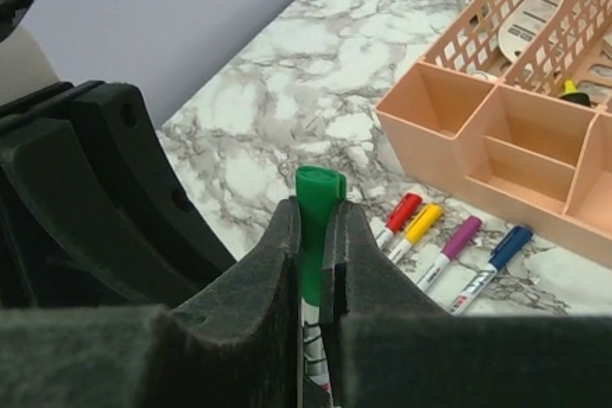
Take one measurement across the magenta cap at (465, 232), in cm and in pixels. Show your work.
Real size ≈ 4.0 cm
Edges: (446, 256), (478, 218)
Size in pixels = √((478 − 446)² + (256 − 218)²) = 50 px
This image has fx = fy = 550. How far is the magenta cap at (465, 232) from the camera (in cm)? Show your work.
Distance from the camera = focal length × real size ÷ size in pixels = 550 × 4.0 ÷ 50 = 44.0 cm
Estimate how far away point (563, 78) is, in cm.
50.1
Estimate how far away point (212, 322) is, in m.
0.07
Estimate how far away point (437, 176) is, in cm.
47.0
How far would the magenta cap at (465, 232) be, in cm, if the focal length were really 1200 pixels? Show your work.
Distance from the camera = focal length × real size ÷ size in pixels = 1200 × 4.0 ÷ 50 = 96.0 cm
